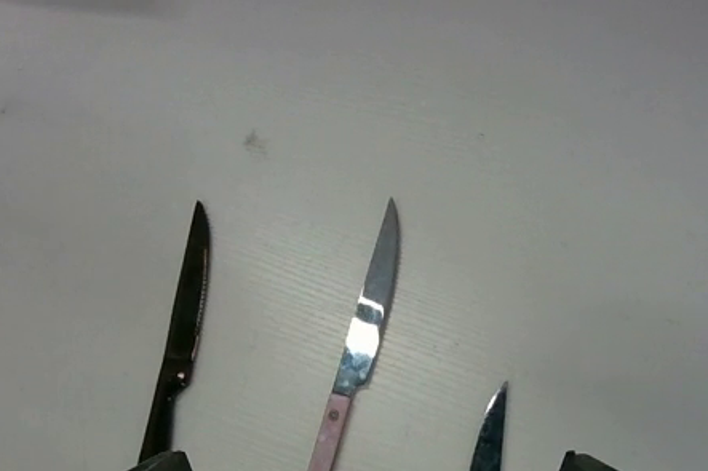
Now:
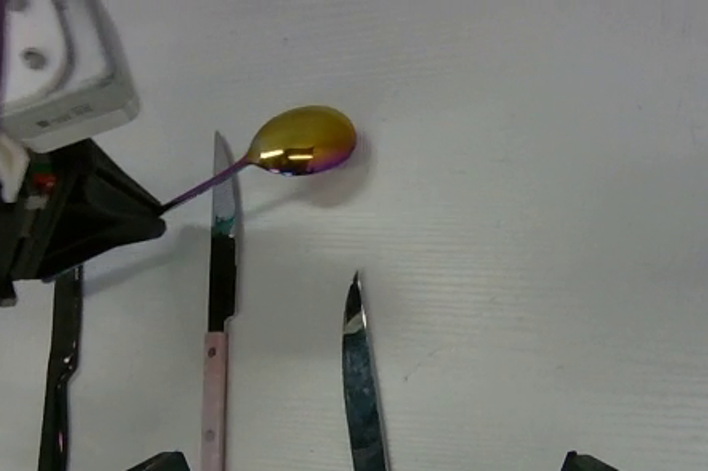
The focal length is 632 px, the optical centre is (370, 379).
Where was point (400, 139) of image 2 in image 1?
[575, 271]
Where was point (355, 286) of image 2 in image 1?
[503, 395]
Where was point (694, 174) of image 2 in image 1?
out of view
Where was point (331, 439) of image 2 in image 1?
out of view
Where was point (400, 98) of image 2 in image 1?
[584, 233]
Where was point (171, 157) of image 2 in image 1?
[336, 208]
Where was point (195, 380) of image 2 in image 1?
[304, 437]
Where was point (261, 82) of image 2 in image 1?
[448, 169]
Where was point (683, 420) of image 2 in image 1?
out of view
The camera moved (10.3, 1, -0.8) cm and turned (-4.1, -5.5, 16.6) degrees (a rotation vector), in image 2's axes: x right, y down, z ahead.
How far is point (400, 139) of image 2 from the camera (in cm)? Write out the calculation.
Same point in image 1: (575, 271)
Lens distortion: small
Without the rotation = (575, 271) rotated by (4.1, 5.5, -16.6) degrees = (599, 153)
Disparity in x = 599 - 400 = 199 px
Pixels from centre = 599 - 370 = 229 px
Depth = (focal length × move right - pixels from centre × move ahead) / disparity = (632 × 10.3 - 229 × (-0.8)) / 199 = (6509.6 - (-183.2)) / 199 = 6692.8 / 199 = 33.6 cm
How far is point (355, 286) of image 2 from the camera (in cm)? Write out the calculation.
Same point in image 1: (503, 395)
Lens distortion: small
Without the rotation = (503, 395) rotated by (4.1, 5.5, -16.6) degrees = (560, 301)
Disparity in x = 560 - 355 = 205 px
Pixels from centre = 560 - 370 = 190 px
Depth = (focal length × move right - pixels from centre × move ahead) / disparity = (632 × 10.3 - 190 × (-0.8)) / 205 = (6509.6 - (-152)) / 205 = 6661.6 / 205 = 32.5 cm
